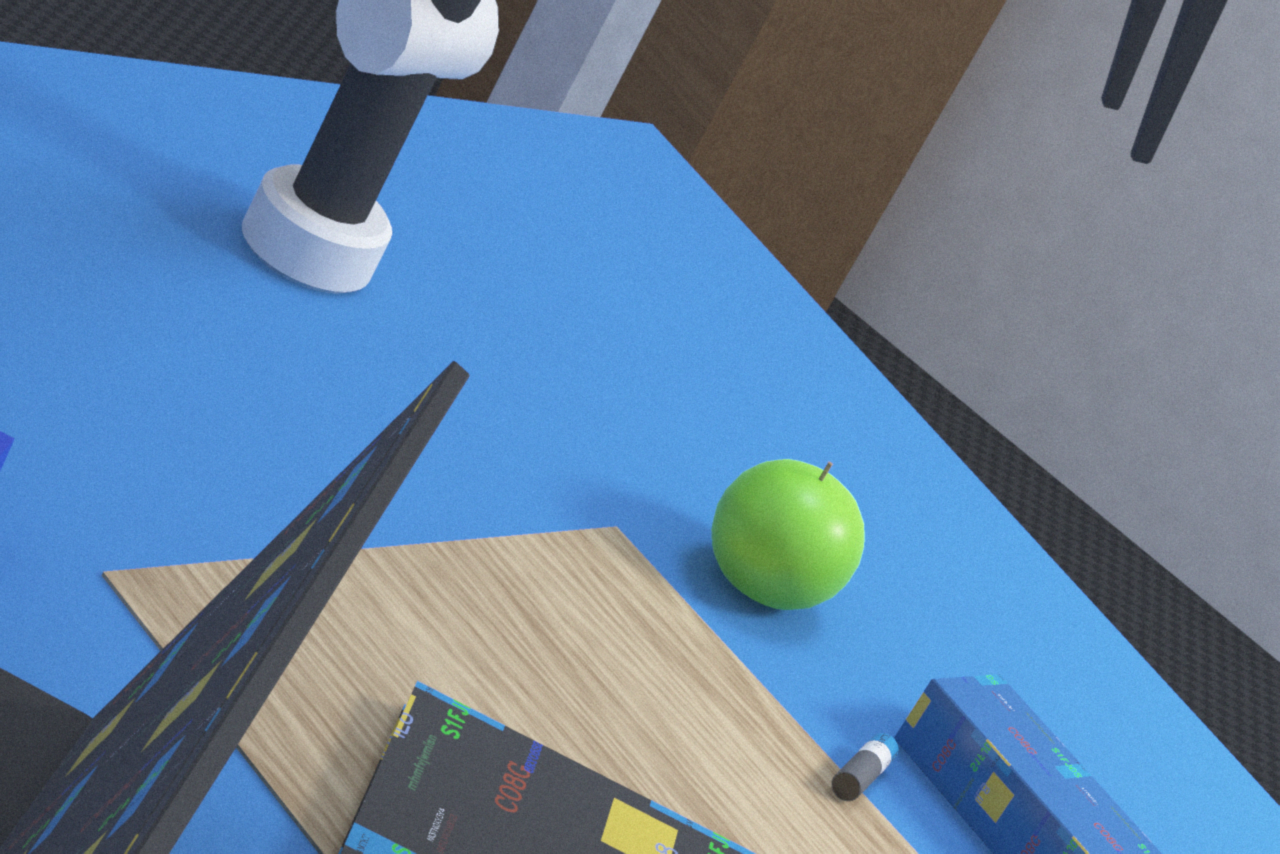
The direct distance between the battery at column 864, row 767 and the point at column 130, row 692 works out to 1.3 feet.
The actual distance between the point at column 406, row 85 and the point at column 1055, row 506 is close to 8.5 feet.
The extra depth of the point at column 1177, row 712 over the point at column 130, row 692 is 1.6 feet.
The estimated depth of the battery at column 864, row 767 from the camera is 4.7 feet.
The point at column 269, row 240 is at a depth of 5.2 feet.
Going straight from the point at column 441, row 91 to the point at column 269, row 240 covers 8.5 feet.
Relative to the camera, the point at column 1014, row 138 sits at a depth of 13.4 feet.
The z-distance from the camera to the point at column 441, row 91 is 13.6 feet.
